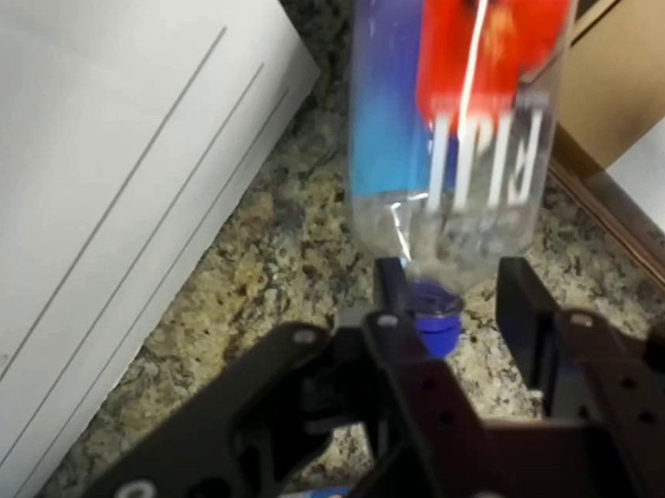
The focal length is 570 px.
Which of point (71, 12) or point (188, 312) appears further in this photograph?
point (188, 312)

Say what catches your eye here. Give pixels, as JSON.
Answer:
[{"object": "tipped water bottle", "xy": [459, 153]}]

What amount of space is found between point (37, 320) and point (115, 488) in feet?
0.378

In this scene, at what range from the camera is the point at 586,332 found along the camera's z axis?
0.120 m

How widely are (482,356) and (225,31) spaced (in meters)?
0.193

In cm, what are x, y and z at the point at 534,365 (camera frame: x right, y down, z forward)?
(4.9, 2.8, 13.7)

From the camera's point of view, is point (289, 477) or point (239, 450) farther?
point (289, 477)

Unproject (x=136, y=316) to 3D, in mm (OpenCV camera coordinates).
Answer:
(-88, 31, 262)

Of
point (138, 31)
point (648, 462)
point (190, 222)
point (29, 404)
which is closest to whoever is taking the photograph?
point (648, 462)

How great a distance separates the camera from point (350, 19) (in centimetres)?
27.2

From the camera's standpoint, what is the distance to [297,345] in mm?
115

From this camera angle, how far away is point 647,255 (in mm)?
242

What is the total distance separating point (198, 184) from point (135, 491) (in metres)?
0.159

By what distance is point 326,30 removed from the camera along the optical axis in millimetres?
274

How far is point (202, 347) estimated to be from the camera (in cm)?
30.0

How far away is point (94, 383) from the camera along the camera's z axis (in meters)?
0.270

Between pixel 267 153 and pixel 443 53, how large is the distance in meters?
0.147

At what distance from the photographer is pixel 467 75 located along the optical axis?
0.150 metres
